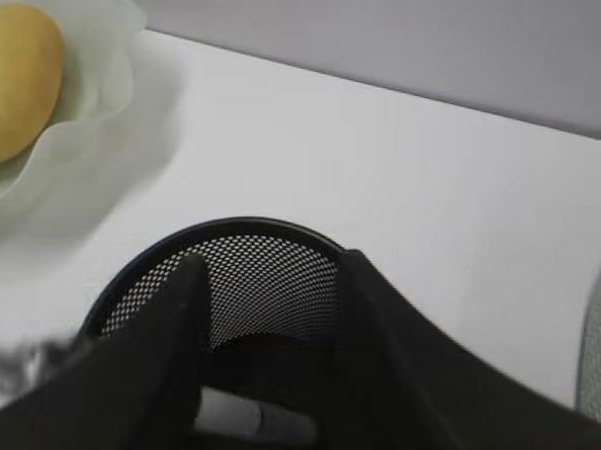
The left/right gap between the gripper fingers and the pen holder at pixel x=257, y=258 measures 0.5cm to the left.
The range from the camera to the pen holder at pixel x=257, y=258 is 16.2cm.
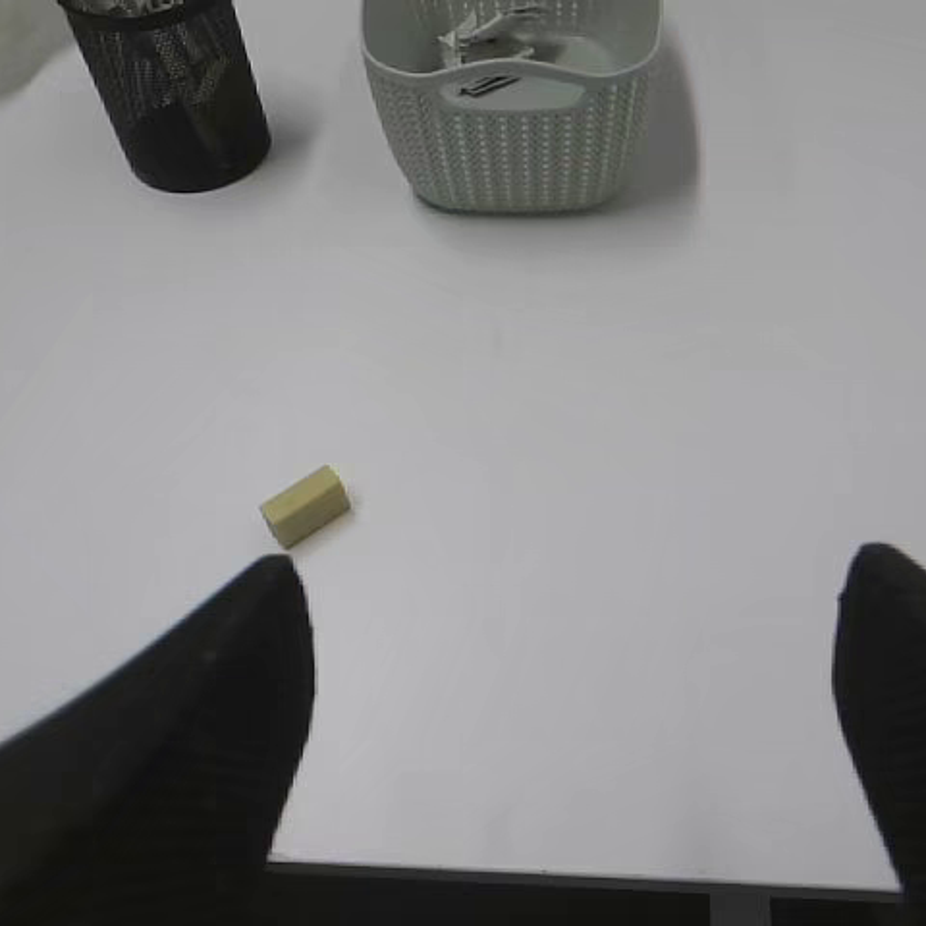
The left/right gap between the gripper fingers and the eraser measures 10.3cm to the left.
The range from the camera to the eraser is 36.4cm.
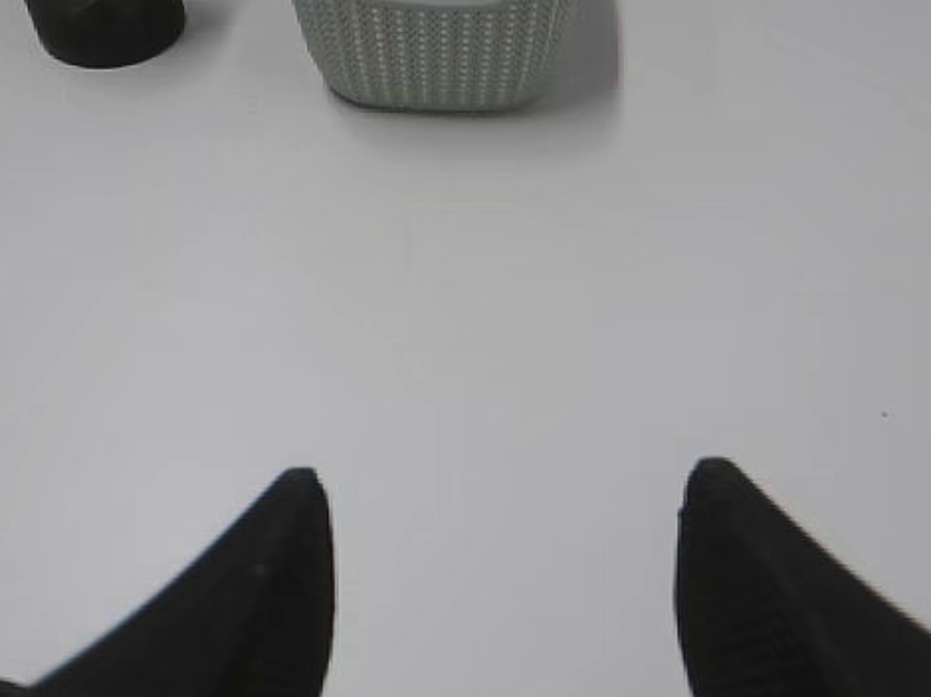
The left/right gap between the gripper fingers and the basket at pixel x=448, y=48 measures 2.3cm to the left.
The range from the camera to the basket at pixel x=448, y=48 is 46.1cm.
